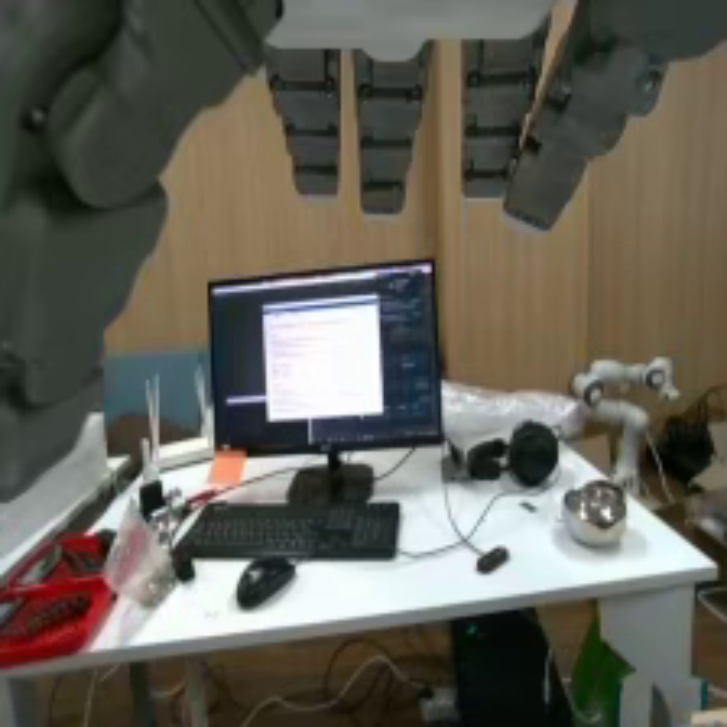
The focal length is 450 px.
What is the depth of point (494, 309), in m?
2.624
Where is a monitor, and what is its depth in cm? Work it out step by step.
Pixel: (329, 361)
Edge pixels: (215, 391), (439, 377)
Size in pixels = sqrt((439 - 215)**2 + (391 - 377)**2) = 224 px
True size ~ 53.9 cm
Distance from the camera = focal length * true size / size in pixels = 450 * 53.9 / 224 = 108.3 cm
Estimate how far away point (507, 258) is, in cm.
259.6
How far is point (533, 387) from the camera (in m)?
2.671
